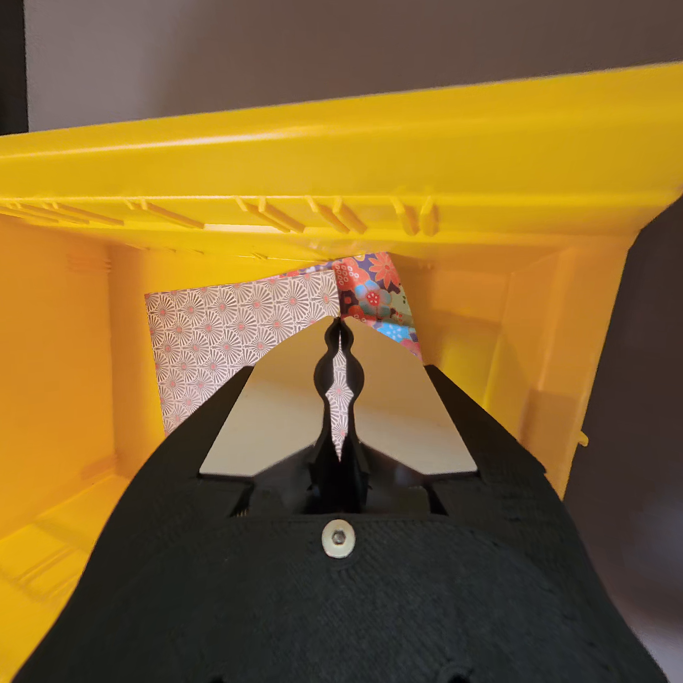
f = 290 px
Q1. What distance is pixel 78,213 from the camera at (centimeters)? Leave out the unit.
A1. 11.8

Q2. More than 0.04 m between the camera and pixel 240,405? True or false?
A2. true

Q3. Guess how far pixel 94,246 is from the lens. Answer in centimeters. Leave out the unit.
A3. 19.9

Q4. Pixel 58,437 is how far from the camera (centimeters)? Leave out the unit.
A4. 19.7

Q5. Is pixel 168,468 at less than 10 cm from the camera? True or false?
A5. true

